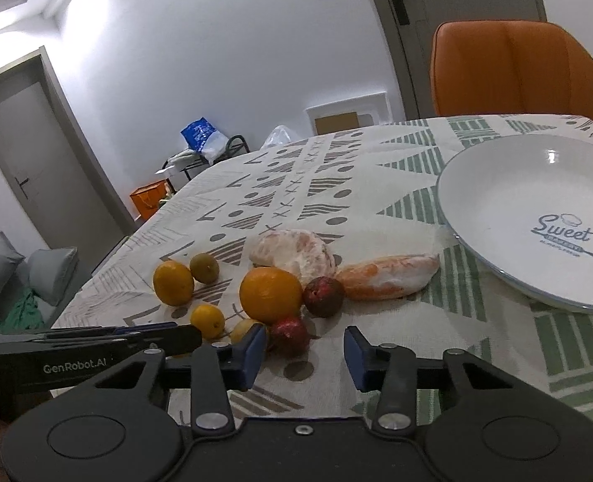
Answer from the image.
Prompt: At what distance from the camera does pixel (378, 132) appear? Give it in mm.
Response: 424 mm.

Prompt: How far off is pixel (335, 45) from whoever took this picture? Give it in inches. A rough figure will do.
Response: 54 in.

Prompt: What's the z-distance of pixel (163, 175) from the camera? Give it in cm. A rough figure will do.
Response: 196 cm.

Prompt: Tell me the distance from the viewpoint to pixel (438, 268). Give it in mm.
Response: 182 mm.

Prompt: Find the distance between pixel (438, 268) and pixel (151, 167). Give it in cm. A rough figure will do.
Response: 254 cm.

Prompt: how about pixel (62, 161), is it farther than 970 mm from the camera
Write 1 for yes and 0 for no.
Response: 1

